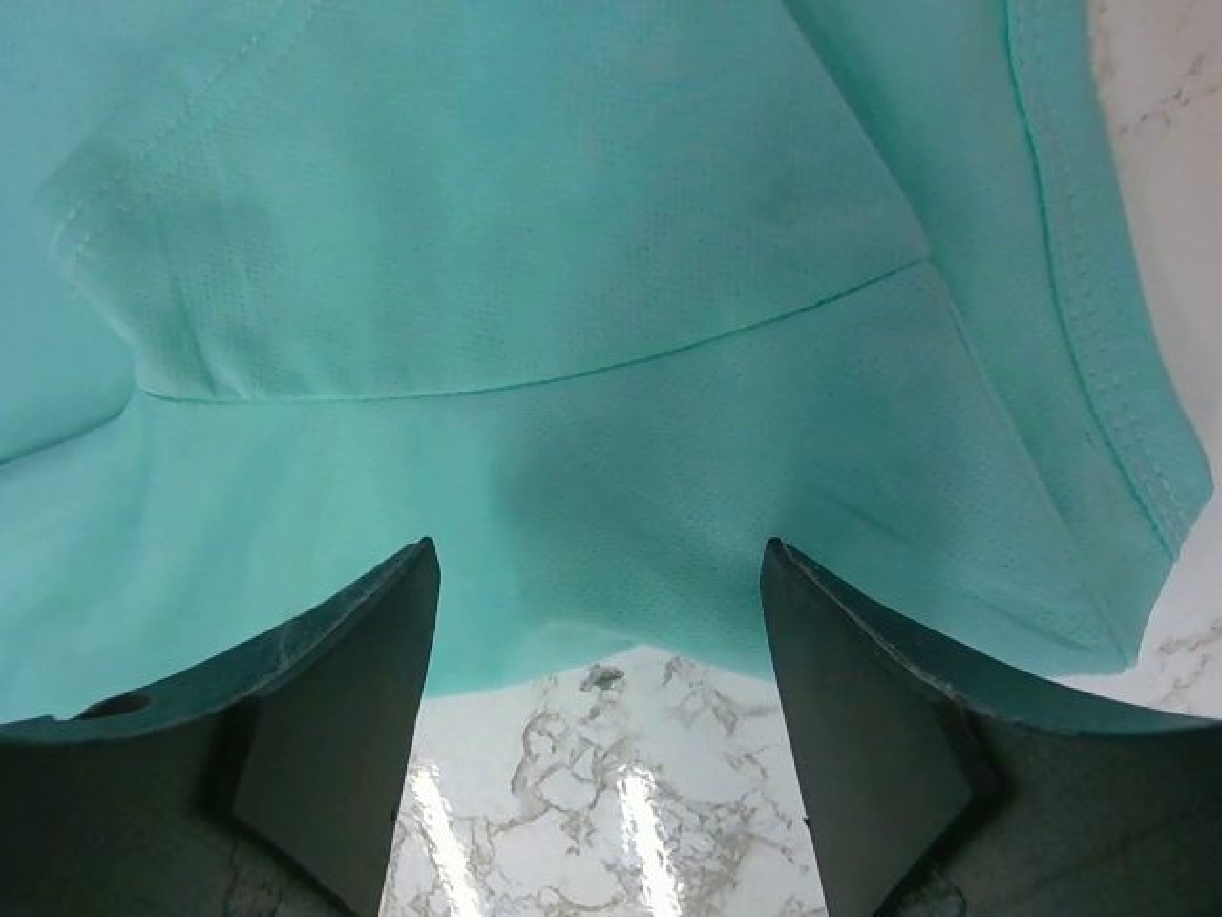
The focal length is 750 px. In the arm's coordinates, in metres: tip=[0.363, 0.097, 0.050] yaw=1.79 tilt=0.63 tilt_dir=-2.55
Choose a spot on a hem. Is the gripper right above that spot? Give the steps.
Hem: pixel (629, 614)
Spot straight below the gripper: (625, 521)
Error right in the picture ~ 0.001 m
Error up in the picture ~ -0.023 m
Picture right, in the arm's axes = (cos(yaw), sin(yaw)) = (cos(1.79), sin(1.79)) = (-0.217, 0.976)
Picture up, in the arm's axes = (-sin(yaw), cos(yaw)) = (-0.976, -0.217)
Move = error right * picture right + error up * picture up = 0.001 * (-0.217, 0.976) + (-0.023) * (-0.976, -0.217) = (0.022, 0.006) m
Goal = tip + move = (0.363, 0.097) + (0.022, 0.006) = (0.385, 0.103) m
Distance to move = sqrt(0.022**2 + 0.006**2) = 0.023 m
Lined up (within 0.02 m)? 0.023 >= 0.02, so no
